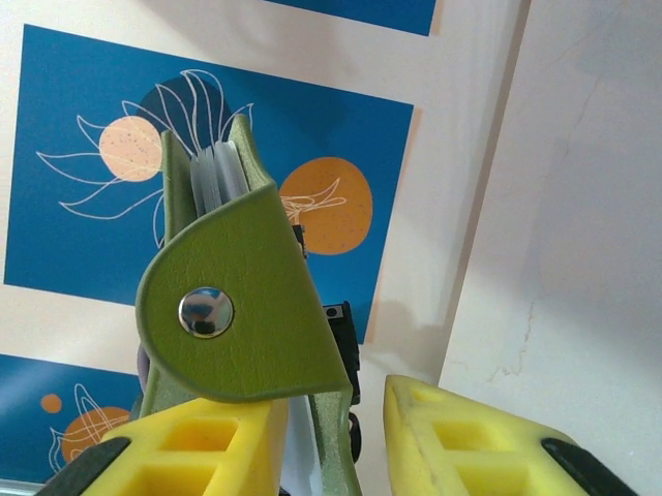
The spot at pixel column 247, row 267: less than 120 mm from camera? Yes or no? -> Yes
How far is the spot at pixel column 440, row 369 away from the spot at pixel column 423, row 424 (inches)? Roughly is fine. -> 27
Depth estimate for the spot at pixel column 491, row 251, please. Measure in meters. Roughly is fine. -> 0.57
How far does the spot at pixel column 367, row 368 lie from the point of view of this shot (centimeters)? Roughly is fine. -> 72
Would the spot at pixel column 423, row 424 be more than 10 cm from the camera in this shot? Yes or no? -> No
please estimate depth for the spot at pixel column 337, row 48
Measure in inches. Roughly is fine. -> 25
